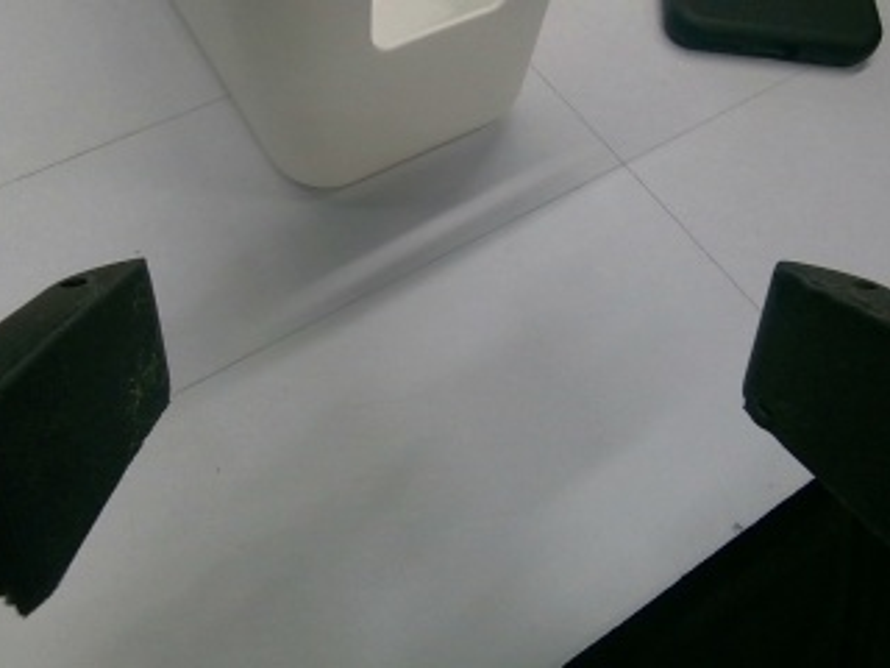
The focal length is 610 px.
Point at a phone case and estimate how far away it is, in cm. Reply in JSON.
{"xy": [807, 32], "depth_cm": 22.0}
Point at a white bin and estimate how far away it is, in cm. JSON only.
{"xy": [362, 76], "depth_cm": 15.0}
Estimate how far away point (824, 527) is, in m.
0.155
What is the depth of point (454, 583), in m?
0.146
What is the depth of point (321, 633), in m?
0.140
